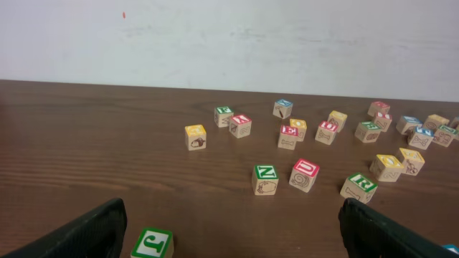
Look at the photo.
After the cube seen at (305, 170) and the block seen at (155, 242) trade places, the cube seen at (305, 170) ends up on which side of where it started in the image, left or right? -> Left.
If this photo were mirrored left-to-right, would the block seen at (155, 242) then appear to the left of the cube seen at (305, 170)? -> No.
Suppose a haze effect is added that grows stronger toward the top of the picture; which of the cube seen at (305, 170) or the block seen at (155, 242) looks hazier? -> The cube.
